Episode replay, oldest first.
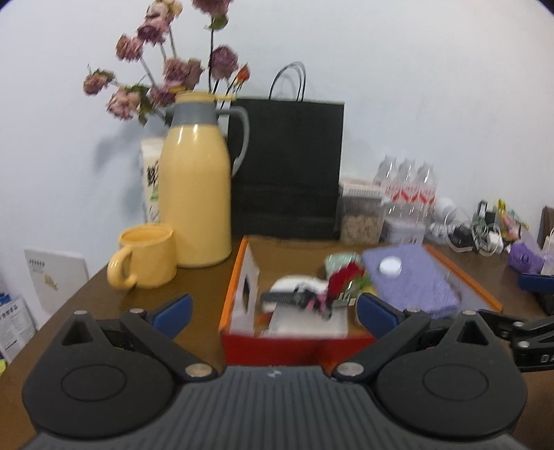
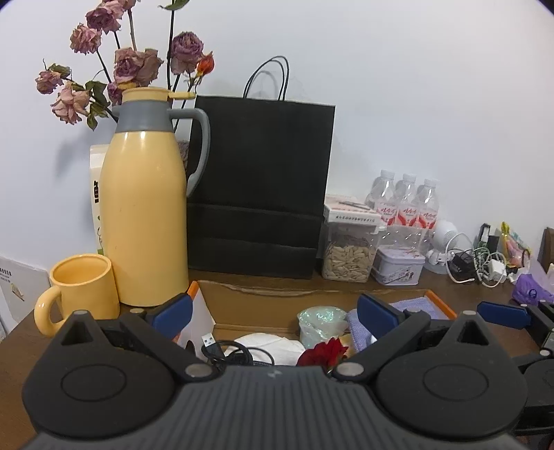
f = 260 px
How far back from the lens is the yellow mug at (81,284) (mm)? 241 mm
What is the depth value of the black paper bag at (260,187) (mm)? 455 mm
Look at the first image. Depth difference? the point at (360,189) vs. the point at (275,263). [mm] 91 mm
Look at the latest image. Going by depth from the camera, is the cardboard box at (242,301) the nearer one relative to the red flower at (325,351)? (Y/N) N
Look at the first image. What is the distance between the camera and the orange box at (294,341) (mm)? 200 mm
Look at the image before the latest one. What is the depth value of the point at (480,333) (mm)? 66 mm
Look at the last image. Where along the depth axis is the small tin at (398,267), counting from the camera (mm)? 483 mm
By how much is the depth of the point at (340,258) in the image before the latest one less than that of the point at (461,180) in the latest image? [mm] 180 mm
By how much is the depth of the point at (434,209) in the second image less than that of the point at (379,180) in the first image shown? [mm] 102 mm
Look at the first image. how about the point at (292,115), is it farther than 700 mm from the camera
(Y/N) N
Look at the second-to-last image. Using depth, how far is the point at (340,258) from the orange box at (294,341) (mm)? 216 mm
